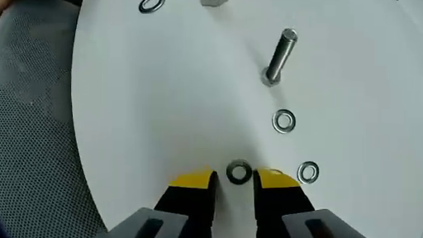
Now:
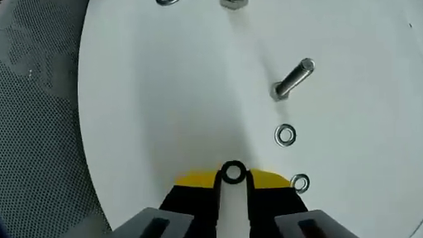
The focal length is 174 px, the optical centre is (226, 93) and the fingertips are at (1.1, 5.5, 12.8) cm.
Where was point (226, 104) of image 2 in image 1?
[219, 98]
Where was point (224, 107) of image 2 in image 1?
[216, 102]
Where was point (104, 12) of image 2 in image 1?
[93, 31]
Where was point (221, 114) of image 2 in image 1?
[215, 109]
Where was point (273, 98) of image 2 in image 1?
[265, 85]
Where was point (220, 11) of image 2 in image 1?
[201, 10]
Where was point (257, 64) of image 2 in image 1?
[245, 54]
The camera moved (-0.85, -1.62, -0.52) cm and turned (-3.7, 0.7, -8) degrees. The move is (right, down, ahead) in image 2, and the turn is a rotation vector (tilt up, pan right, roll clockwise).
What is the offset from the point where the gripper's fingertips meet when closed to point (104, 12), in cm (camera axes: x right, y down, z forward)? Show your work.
Same point in image 1: (93, 31)
Lens distortion: too large to triangulate
Depth by eye: about 17.7 cm
Right of the camera: about -16.9 cm
Down from the camera: about -11.2 cm
Offset = (right, down, depth) - fingertips = (-16.9, -11.2, 17.7) - (1.1, 5.5, 12.8) = (-18.0, -16.7, 4.9) cm
Between the fingers? no
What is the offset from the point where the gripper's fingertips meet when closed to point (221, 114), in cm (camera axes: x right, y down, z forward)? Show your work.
Same point in image 1: (215, 109)
Lens distortion: small
Without the rotation = (215, 109) rotated by (3.7, -0.7, 8) degrees = (212, 96)
Shift in y = 96 - 114 = -18 px
Pixels from centre = 96 - 93 = 3 px
Depth = (focal length * move down - pixels from centre * move ahead) / shift = (174 * (-1.62) - 3 * (-0.52)) / (-18) = (-281.88 - (-1.56)) / (-18) = -280.32 / (-18) = 15.6 cm
Right of the camera = (x - centre x) * depth / focal length = (221 - 226) * 15.6 / 174 = -0.4 cm
Down from the camera = (y - centre y) * depth / focal length = (114 - 93) * 15.6 / 174 = 1.9 cm
Offset = (right, down, depth) - fingertips = (-0.4, 1.9, 15.6) - (1.1, 5.5, 12.8) = (-1.5, -3.6, 2.8) cm
Between the fingers? no
